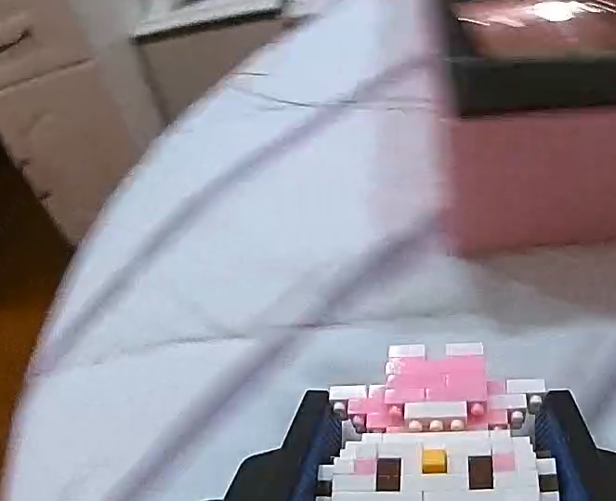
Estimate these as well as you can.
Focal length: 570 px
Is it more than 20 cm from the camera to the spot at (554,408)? no
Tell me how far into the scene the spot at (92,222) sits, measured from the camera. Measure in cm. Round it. Approximately 121 cm.
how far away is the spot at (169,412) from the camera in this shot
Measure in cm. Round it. It's about 14 cm away.
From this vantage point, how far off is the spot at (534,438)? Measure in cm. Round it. The camera is 11 cm from the spot at (534,438).
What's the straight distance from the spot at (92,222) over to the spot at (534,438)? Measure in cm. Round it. Just about 123 cm.
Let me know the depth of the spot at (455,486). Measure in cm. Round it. 9 cm.
